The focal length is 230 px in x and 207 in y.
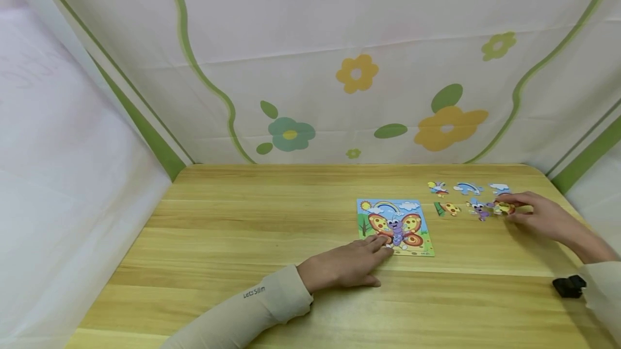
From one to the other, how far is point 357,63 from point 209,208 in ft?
1.665

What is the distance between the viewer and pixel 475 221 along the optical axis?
0.502 metres

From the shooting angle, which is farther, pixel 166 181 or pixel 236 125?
pixel 166 181

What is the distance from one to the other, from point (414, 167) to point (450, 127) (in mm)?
146

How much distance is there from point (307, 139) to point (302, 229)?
255 millimetres

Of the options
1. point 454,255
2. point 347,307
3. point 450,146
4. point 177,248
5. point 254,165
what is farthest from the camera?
point 254,165

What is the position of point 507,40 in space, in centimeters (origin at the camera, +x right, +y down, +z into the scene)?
(33.0, -25.1, 37.9)

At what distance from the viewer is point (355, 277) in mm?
364

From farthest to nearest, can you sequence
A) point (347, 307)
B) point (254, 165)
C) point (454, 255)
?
point (254, 165) → point (454, 255) → point (347, 307)

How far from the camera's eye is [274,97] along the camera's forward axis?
49.6cm

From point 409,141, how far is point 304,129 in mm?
272

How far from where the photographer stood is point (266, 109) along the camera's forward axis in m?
0.523

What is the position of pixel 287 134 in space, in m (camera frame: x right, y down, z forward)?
(-0.061, -0.117, 0.582)

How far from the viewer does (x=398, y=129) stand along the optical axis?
0.551 m

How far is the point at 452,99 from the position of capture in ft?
1.554

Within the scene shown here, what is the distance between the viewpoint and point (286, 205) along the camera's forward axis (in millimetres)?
571

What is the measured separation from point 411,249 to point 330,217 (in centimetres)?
18.7

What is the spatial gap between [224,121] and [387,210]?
0.465 m

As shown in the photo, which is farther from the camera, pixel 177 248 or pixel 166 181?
pixel 166 181

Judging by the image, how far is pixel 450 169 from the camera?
0.617 meters

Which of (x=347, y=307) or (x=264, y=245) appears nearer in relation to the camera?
(x=347, y=307)

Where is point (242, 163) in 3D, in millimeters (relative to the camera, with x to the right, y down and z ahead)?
(-209, -38, 690)

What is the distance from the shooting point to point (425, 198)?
556mm
